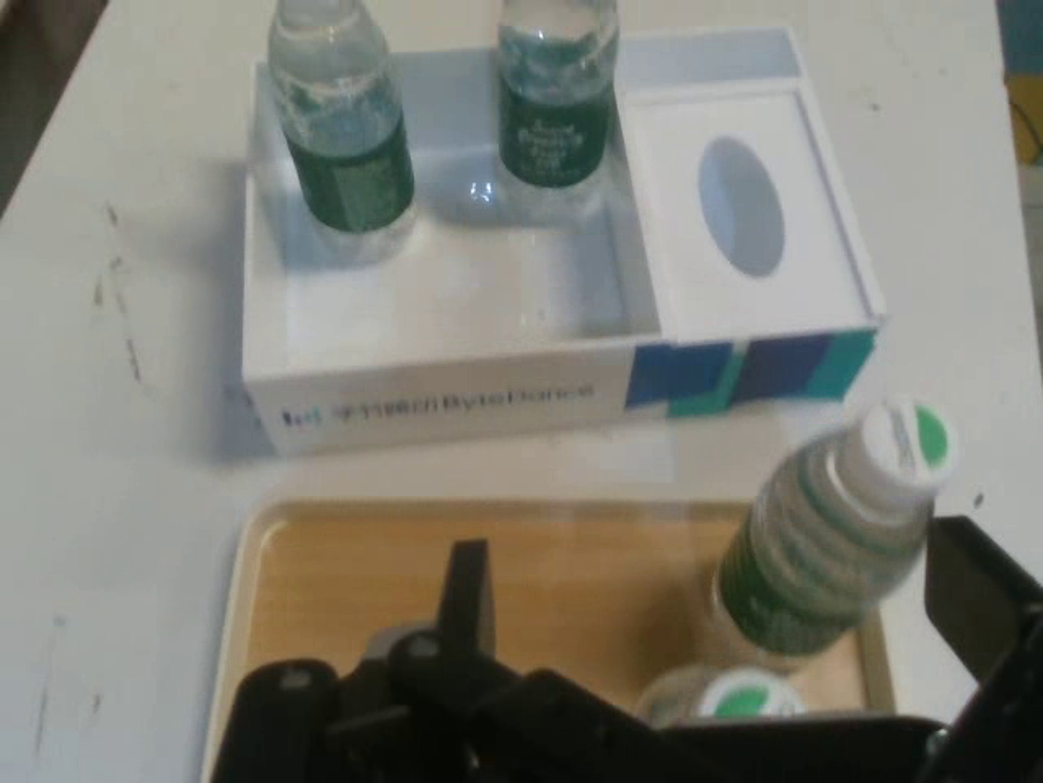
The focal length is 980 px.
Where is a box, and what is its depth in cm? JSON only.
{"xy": [719, 289], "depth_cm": 47.8}
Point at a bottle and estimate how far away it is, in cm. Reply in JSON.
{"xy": [831, 537], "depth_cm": 34.1}
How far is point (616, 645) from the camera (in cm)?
46.8
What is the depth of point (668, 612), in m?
0.476
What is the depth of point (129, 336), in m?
0.548
